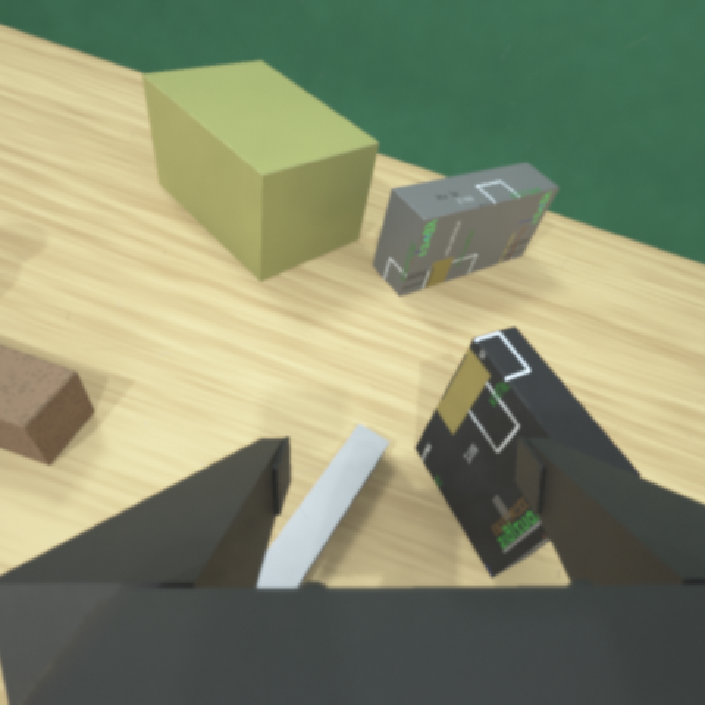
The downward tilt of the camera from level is 49°.
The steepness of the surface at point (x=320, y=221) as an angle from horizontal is 90°.
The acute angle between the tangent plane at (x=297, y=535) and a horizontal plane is 0°.
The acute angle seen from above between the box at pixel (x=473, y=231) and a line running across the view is 32°.
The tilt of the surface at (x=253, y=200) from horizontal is 90°.
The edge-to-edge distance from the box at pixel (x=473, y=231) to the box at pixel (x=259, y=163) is 2.6 cm.
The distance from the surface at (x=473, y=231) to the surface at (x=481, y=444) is 16.4 cm.
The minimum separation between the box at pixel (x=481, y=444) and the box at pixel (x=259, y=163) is 14.0 cm.
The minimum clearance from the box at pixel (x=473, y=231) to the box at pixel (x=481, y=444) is 10.3 cm.
